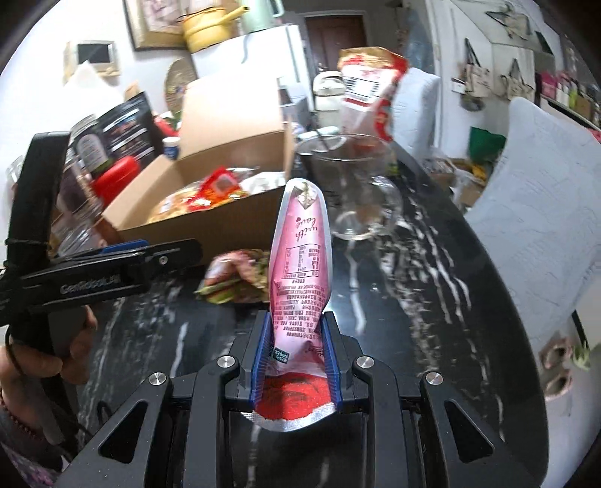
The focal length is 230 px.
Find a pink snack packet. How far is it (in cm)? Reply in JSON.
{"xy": [299, 282], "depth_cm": 11.7}
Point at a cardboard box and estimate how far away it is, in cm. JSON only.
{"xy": [232, 124], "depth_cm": 39.6}
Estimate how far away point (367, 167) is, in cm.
19.8
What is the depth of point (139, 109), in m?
0.336
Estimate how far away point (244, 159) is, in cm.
42.2
